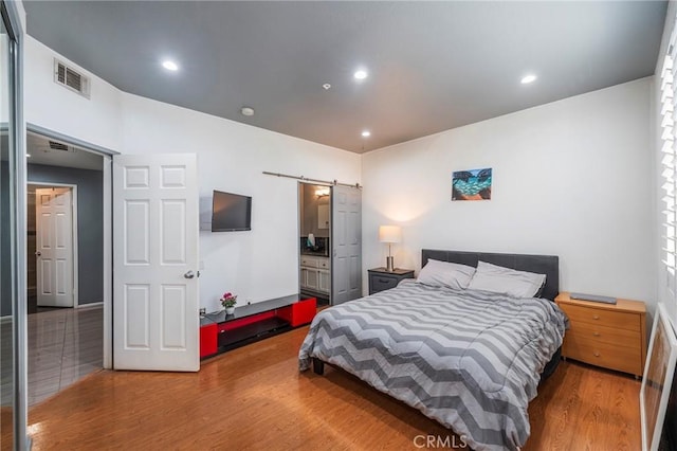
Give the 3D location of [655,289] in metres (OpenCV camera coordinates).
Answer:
(2.96, 0.60, 2.72)

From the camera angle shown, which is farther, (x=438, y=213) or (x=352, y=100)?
(x=438, y=213)

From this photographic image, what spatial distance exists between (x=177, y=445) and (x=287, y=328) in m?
2.04

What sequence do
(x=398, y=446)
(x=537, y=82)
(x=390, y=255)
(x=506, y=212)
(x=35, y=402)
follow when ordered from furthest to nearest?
(x=390, y=255) → (x=506, y=212) → (x=537, y=82) → (x=35, y=402) → (x=398, y=446)

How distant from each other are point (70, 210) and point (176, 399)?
15.2ft

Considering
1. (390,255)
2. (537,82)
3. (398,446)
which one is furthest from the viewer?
(390,255)

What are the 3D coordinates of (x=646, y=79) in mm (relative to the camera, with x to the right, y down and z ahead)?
(2929, -1382, 2764)

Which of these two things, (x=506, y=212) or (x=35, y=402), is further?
(x=506, y=212)

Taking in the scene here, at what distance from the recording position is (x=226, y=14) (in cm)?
189

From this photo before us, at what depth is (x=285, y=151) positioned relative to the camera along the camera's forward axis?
441cm

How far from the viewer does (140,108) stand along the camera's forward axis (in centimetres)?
308

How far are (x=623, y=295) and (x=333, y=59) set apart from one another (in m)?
3.58

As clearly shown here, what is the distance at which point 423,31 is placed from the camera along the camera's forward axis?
2.06 meters

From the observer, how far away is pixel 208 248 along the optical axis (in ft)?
11.7

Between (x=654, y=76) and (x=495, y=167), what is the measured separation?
5.00 feet

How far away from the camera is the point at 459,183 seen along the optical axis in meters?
4.07

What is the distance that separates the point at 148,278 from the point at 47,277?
3889 millimetres

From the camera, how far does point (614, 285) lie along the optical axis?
2.95 m

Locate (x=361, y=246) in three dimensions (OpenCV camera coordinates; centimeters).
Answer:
(42, 38, 533)

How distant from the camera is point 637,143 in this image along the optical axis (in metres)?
2.83

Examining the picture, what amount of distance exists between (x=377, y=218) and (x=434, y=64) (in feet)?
9.61

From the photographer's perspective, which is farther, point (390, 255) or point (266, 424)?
point (390, 255)

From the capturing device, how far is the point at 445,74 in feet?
8.70
